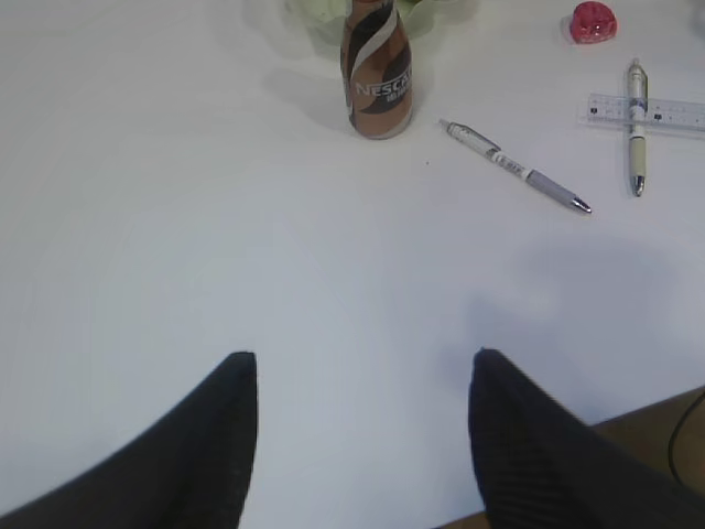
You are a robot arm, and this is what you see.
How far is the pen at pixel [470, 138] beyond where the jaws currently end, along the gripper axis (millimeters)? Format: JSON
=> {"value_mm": 365}
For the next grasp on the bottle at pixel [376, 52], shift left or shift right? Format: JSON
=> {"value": "right"}
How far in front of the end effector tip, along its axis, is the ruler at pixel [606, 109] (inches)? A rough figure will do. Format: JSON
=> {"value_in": 15}
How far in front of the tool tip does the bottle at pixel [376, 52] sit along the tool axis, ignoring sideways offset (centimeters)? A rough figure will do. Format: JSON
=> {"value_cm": 33}
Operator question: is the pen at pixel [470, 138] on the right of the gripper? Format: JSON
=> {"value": true}
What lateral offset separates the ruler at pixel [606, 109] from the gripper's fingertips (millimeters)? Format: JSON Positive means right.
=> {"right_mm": 210}
